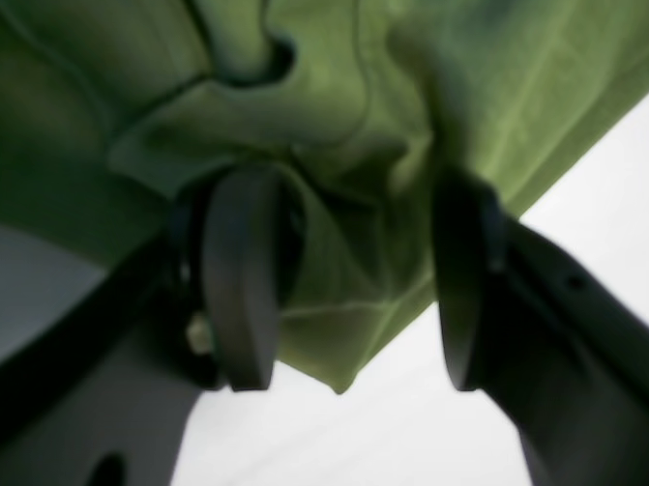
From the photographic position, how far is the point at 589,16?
0.120 meters

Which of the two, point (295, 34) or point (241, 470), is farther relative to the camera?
point (241, 470)

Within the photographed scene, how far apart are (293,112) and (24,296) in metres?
0.107

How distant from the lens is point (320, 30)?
0.115 m

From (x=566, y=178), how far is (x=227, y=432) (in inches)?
5.80

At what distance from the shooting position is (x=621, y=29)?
0.405 ft

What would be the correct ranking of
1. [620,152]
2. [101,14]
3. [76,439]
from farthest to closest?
[620,152] > [101,14] > [76,439]

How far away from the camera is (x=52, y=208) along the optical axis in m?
0.132

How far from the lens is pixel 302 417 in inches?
7.69

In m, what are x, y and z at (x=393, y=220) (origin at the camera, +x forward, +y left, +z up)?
(0.132, -0.017, 0.006)

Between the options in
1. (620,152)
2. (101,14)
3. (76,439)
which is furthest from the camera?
(620,152)

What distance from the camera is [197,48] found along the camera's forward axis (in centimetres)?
11.5

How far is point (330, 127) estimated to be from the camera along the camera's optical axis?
120mm

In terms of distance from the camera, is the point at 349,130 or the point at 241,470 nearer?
the point at 349,130

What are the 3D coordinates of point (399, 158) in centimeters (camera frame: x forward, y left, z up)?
(12.4, -1.8, 2.0)

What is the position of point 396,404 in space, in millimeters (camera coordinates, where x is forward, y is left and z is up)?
(196, -27, -60)

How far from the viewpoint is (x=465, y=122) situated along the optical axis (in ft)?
0.398

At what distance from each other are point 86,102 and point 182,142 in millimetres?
23

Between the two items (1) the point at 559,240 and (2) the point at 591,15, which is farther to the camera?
(1) the point at 559,240

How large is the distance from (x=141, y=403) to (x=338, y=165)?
0.069 meters

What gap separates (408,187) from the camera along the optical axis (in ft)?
0.423

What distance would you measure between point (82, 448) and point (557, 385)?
62mm
